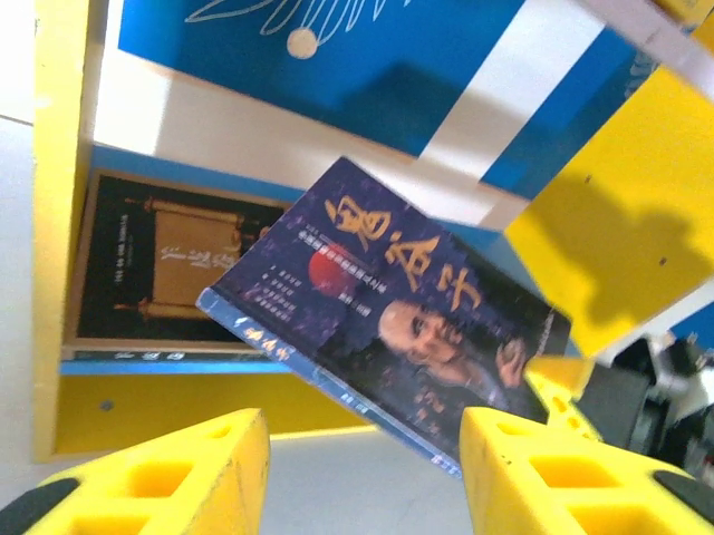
Q: If someone wants the gripper to touch the brown-covered book located at 169,274, which way, right or left, should they move it in the camera's view?
A: Left.
Q: A pointer held at the dark blue book located at 392,301 should indicate the brown-covered book located at 169,274. Which way in the image does it aim horizontally, right or left?
A: Left.
